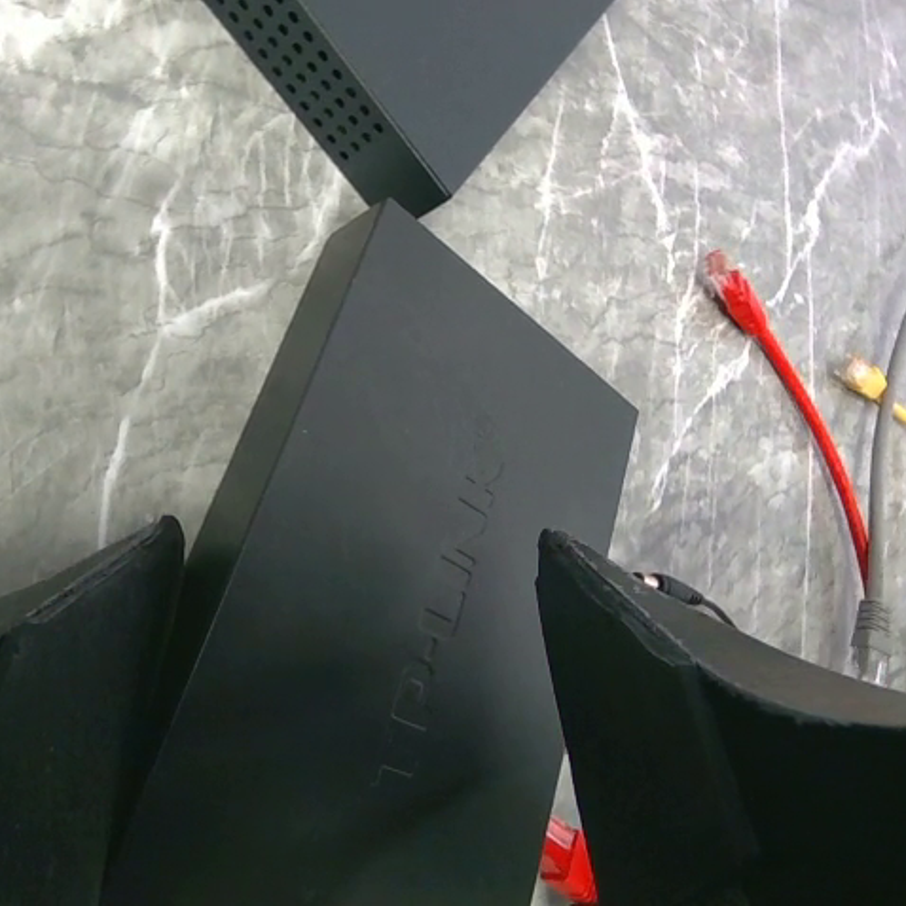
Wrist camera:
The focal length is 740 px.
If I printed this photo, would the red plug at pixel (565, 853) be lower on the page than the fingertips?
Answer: Yes.
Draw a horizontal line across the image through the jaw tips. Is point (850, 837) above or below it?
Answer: Point (850, 837) appears below the jaw tips in the image.
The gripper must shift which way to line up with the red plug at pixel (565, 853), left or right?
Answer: I'm going with right.
